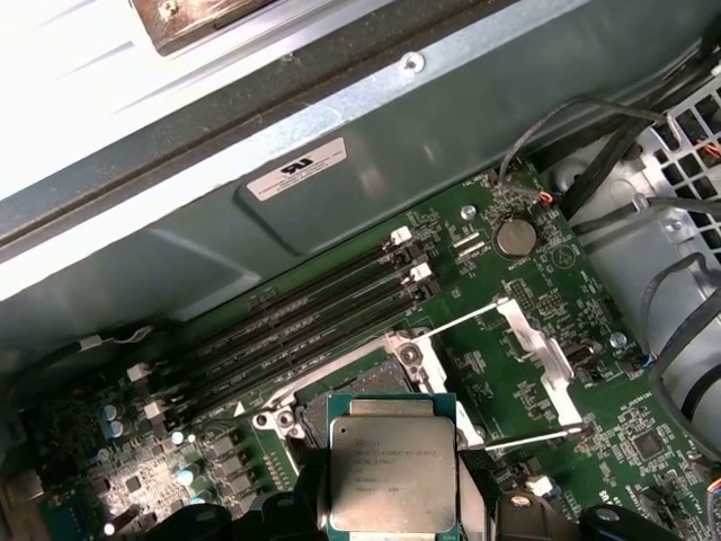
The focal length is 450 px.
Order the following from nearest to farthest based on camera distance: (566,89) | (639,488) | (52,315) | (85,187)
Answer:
1. (85,187)
2. (52,315)
3. (566,89)
4. (639,488)

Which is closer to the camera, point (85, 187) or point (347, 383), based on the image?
point (85, 187)

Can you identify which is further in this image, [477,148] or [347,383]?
[347,383]

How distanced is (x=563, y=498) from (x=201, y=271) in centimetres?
20.4

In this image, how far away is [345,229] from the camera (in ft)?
0.73

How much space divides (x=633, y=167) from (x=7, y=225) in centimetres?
28.8

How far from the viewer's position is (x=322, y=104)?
91 mm

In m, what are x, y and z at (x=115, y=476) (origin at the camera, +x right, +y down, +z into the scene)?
(-0.128, 0.104, 0.230)

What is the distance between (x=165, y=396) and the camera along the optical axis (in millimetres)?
224

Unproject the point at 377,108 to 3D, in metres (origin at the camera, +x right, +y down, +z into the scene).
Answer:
(0.004, -0.034, 0.091)

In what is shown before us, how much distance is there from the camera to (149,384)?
21.9 cm

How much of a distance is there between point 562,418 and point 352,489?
0.312 feet

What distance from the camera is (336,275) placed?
0.23 meters

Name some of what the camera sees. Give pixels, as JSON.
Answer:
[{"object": "cpu cover", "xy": [540, 355]}]

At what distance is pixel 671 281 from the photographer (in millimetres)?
244

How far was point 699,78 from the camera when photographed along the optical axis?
0.21m

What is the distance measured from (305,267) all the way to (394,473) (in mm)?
123

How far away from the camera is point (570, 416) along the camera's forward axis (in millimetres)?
180
